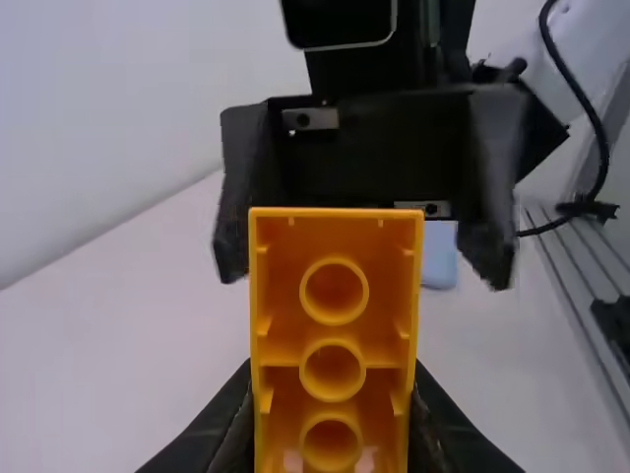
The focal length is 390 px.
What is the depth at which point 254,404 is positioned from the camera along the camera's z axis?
79 mm

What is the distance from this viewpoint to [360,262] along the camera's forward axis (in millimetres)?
82

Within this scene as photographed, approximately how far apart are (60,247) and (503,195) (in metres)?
0.60

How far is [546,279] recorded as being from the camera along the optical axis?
23.49 inches

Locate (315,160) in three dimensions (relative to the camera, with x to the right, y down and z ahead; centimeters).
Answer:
(-0.4, -3.8, 18.1)

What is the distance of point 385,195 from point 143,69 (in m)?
0.58

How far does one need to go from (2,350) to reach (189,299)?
178 millimetres

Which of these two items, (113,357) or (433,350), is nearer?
(113,357)

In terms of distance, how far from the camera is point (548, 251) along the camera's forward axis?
25.40 inches

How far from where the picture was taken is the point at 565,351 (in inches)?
17.78

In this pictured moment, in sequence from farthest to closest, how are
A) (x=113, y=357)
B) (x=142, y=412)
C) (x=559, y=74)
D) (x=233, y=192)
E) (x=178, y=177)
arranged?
(x=178, y=177), (x=113, y=357), (x=142, y=412), (x=559, y=74), (x=233, y=192)

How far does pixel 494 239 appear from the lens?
98 millimetres

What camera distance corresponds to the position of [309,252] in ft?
0.27

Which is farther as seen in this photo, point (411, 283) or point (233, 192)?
point (233, 192)

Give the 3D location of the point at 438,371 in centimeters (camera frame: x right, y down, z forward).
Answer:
(12.1, 13.8, 40.3)

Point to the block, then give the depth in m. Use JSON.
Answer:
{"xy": [334, 335], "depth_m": 0.083}

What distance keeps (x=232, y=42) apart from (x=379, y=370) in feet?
2.96

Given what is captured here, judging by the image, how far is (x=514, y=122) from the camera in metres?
0.13
